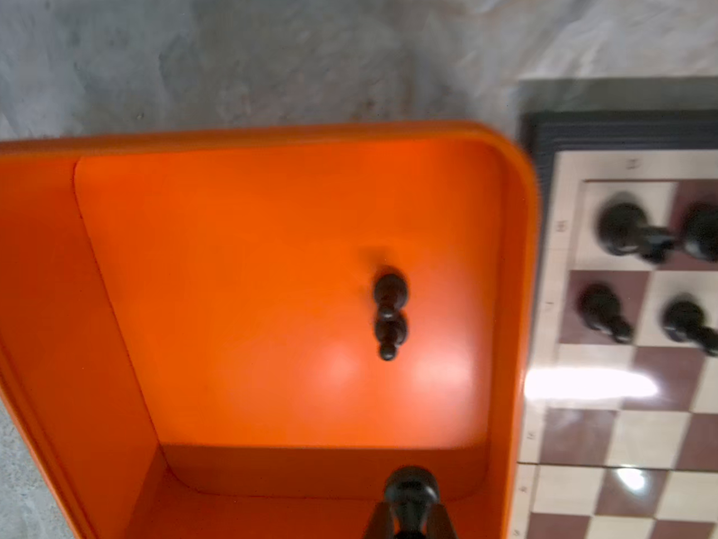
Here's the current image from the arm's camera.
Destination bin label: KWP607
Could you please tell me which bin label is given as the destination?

KWP607

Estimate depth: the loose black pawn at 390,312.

Somewhere near 6 inches.

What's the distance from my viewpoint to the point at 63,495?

I'd say 6 inches.

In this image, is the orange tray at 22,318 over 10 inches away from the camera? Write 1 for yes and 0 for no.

0

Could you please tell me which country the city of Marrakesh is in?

Morocco

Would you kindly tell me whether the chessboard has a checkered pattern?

Yes, the chessboard has a checkered pattern.

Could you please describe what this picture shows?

An open container holding small dark chess pieces sits on a grey mottled surface beside a chessboard with more dark pieces on it.

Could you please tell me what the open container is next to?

A chessboard

